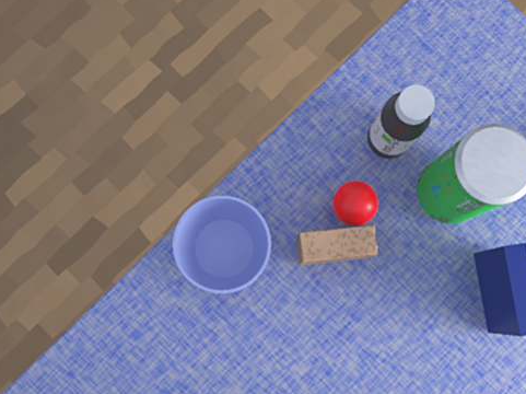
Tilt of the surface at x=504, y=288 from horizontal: 90 degrees
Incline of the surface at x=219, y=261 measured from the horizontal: 0 degrees
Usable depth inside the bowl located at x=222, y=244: 4 cm
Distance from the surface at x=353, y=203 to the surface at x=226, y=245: 13 cm
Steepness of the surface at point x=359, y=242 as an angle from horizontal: 0 degrees
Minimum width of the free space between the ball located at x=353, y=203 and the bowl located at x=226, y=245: 7 cm
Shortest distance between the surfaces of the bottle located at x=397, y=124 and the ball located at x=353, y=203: 4 cm
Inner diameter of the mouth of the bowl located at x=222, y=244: 8 cm
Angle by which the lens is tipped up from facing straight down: 10 degrees
